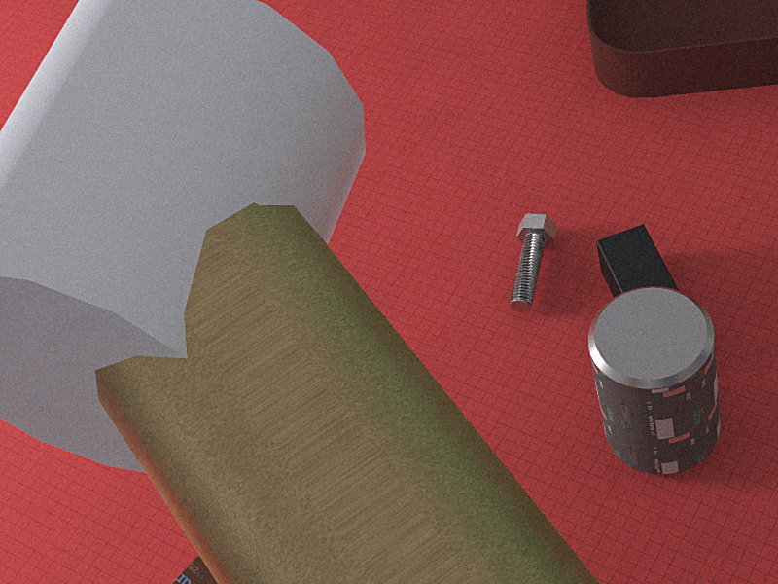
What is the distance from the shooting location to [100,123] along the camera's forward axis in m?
0.396

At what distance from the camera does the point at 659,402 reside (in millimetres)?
809

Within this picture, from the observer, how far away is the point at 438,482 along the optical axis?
0.351 meters

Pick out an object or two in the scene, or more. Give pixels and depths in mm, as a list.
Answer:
- bolt (531, 257): 986 mm

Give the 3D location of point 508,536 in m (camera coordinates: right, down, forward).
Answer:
(0.030, 0.061, 0.345)

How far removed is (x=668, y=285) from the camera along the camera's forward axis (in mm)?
922

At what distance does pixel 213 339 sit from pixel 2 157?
3.55 inches

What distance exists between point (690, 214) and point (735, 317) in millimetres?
97

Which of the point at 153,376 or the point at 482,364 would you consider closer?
the point at 153,376

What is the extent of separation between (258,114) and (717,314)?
598mm

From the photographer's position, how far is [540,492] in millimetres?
894

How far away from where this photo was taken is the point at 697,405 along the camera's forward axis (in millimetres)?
825

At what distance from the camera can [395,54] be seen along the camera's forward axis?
1173mm

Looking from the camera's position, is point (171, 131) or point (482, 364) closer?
point (171, 131)

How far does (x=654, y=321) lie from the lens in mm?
820

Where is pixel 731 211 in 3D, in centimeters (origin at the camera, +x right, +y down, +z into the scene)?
(24.7, -5.8, 99.4)

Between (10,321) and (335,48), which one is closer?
(10,321)

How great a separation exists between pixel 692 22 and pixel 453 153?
22.3 centimetres
